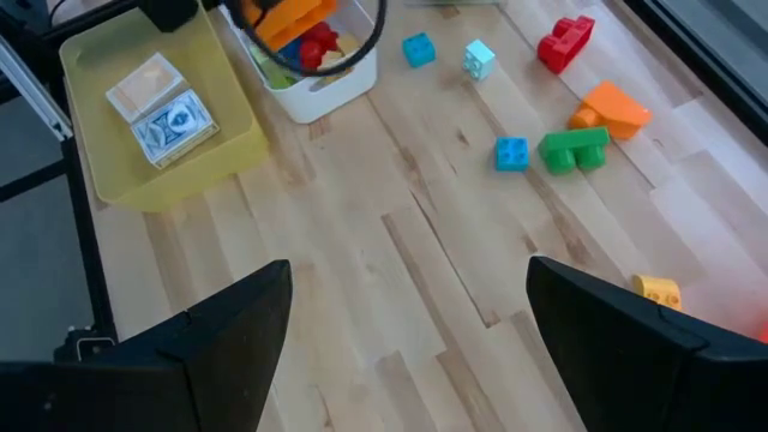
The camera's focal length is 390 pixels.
If this photo were flipped horizontally, would the orange block at [609, 109] appear on the right or left side of the gripper?
Left
Scanning this photo from top to bottom, which do you reach first, the green block at [571, 148] or the small yellow block at [660, 289]?
The green block
Which edge of the image, right or left, is the gripper closer to than the green block at [571, 148] is?
Left
In a coordinate system for this image where y increases upward, would the small yellow block at [660, 289] get a lower y value than the orange block at [609, 109]?
Yes
